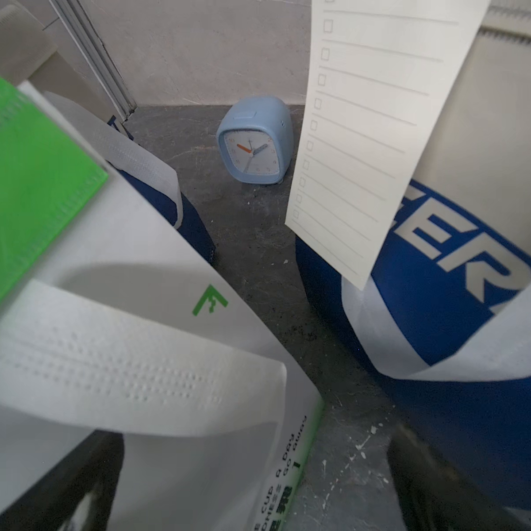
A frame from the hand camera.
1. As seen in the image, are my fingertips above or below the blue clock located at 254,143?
Below
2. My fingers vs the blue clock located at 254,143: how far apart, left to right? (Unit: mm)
Left: 10mm
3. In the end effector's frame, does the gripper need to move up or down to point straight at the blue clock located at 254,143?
Up
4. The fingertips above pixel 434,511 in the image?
Yes
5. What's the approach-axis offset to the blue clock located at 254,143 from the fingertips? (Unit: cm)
34.0cm
